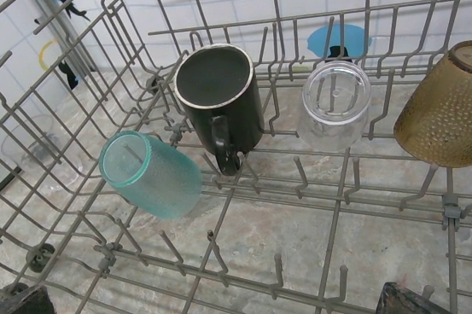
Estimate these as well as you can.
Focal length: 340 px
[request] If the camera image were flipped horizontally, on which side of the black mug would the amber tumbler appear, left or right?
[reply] left
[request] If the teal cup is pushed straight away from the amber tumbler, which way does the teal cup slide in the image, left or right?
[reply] left
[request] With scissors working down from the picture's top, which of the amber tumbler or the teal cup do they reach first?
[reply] the amber tumbler
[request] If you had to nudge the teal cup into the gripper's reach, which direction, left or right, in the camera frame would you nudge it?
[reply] right
